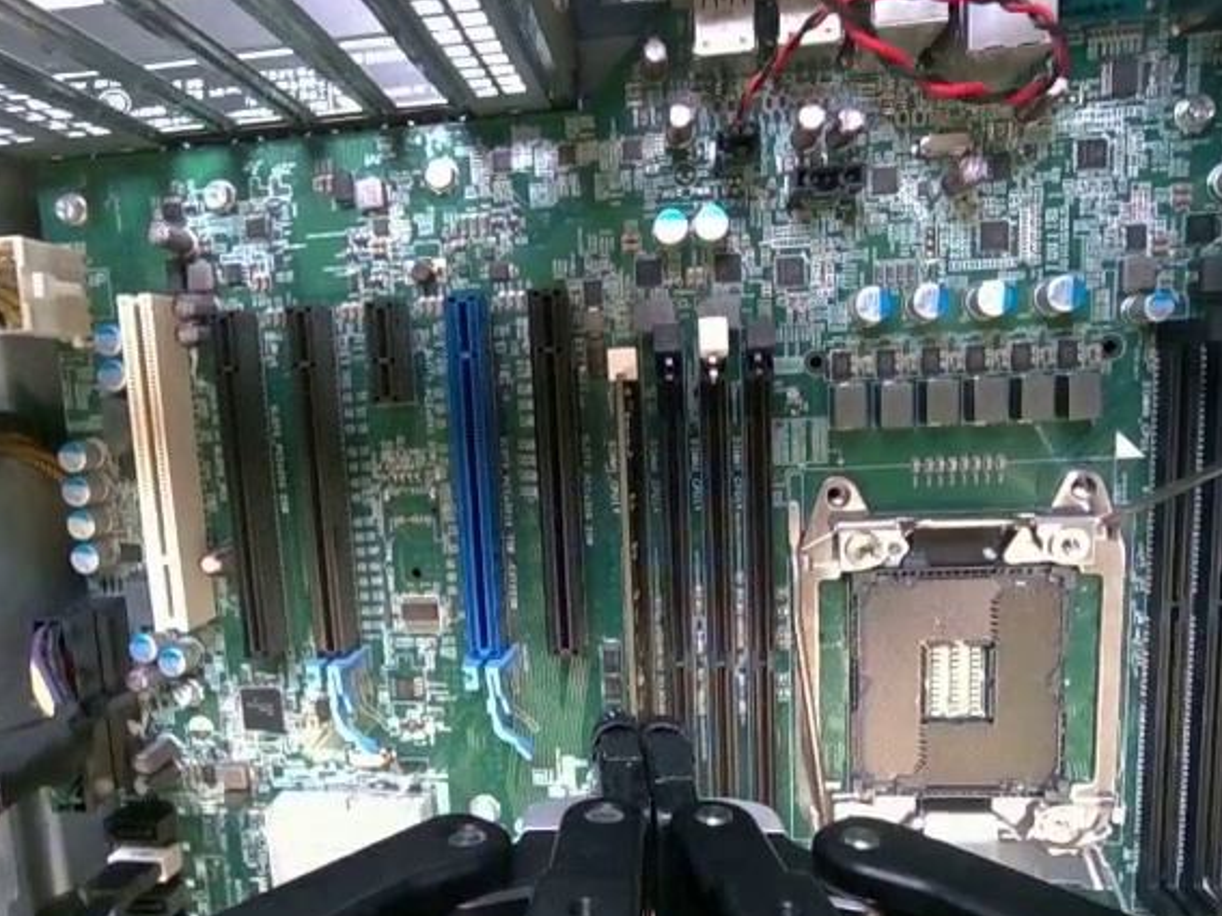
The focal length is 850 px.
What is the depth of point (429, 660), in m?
0.226
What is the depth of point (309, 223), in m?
0.214
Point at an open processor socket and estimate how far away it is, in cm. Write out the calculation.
Position in the image: (957, 679)
Edge pixels: (804, 661), (1121, 661)
Size in the image = 1121 - 804 = 317 px
Physical size ≈ 7.5 cm
Depth = focal length × physical size / size in the image = 850 × 7.5 / 317 = 20.1 cm
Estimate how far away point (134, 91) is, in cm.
18.2
